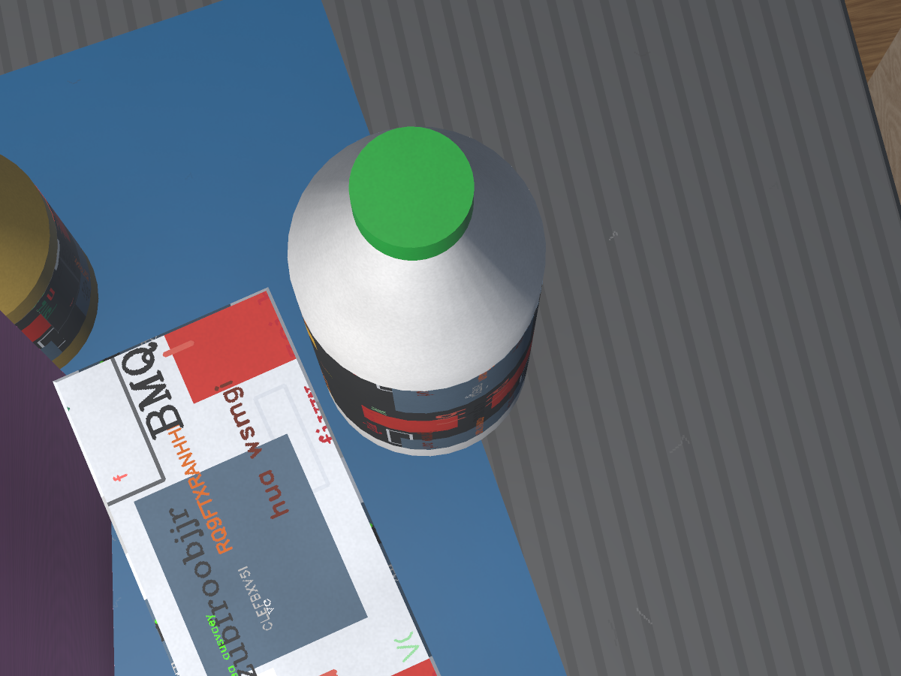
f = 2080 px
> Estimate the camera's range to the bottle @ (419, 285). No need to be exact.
52 cm
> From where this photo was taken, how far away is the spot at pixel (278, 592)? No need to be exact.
48 cm
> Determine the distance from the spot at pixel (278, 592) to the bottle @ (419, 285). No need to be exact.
9 cm
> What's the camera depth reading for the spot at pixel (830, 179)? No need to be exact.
71 cm
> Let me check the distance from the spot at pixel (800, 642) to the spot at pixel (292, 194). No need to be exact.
23 cm
